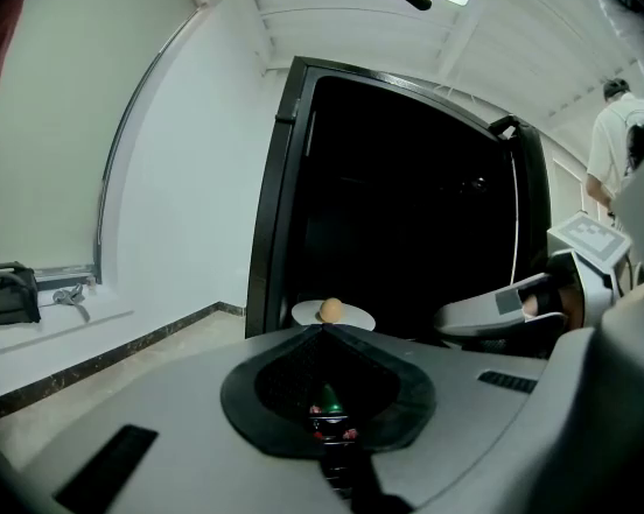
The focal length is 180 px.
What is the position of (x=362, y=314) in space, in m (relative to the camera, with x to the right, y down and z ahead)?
(0.078, 0.113, 0.336)

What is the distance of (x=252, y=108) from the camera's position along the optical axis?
4.209 ft

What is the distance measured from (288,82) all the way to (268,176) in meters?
0.115

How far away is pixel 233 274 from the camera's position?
4.879 feet

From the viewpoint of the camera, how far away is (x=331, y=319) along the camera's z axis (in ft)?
0.960

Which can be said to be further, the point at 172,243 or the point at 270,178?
the point at 172,243

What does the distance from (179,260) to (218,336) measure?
592 mm

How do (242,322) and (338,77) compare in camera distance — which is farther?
(242,322)

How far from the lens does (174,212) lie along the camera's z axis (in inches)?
34.05

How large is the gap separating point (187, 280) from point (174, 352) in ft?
1.601

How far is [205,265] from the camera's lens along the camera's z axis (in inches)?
48.56

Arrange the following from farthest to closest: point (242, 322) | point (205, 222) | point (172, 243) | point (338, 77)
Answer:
point (242, 322) > point (205, 222) > point (172, 243) > point (338, 77)

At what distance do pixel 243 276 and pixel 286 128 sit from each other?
1529 millimetres

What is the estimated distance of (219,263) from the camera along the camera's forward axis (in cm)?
140.0

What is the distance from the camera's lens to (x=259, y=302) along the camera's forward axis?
167mm

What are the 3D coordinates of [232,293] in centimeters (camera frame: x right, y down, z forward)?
(-80.8, 33.9, 150.1)

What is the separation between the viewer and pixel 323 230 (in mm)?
465

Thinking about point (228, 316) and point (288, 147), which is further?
point (228, 316)

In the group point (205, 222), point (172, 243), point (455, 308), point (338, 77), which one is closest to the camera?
point (455, 308)

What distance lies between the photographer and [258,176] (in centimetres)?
140.8

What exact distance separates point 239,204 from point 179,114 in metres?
0.859

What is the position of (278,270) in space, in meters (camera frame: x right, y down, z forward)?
(-0.042, 0.014, 0.167)

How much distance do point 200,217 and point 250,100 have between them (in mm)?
1192
